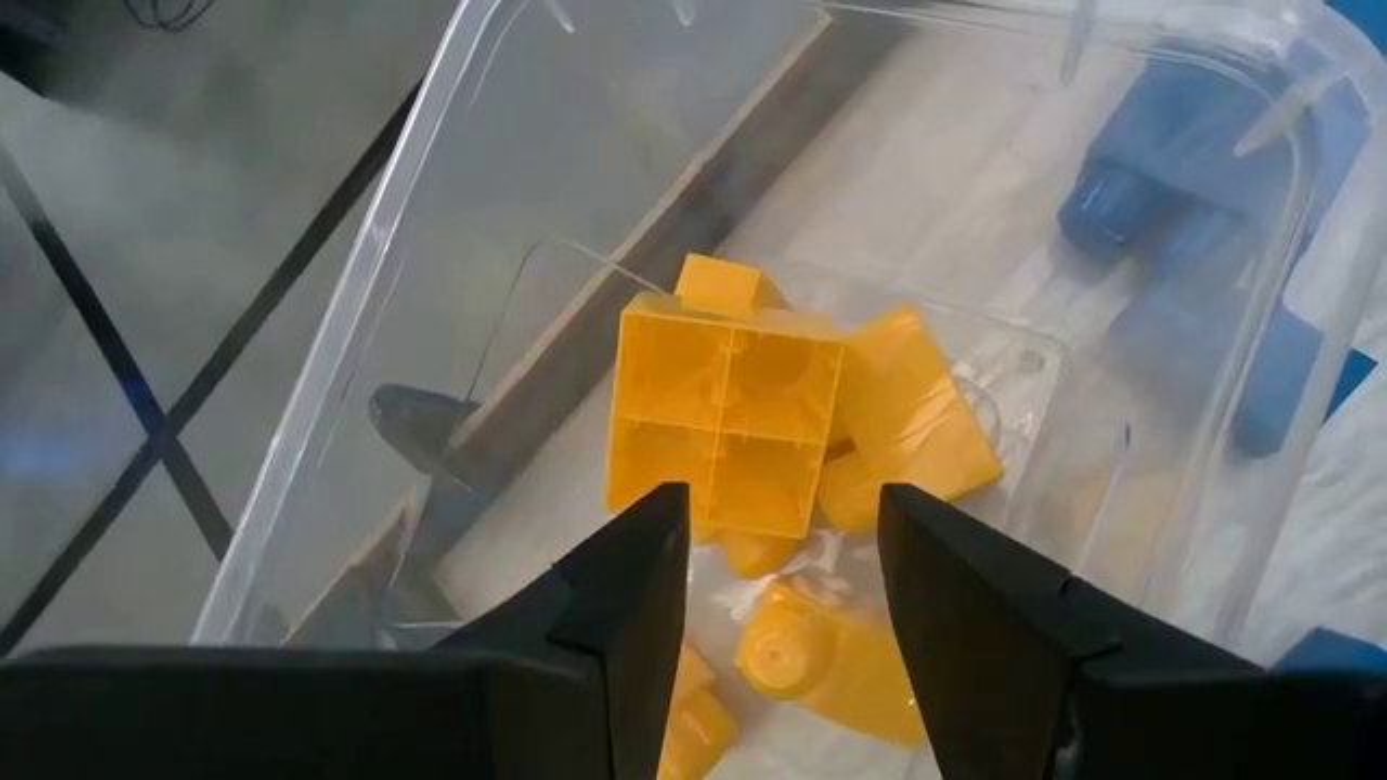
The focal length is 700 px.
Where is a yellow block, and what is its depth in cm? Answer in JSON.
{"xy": [820, 661], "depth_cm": 21.2}
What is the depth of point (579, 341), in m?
0.306
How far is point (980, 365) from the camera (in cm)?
25.7
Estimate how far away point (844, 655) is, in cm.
21.6
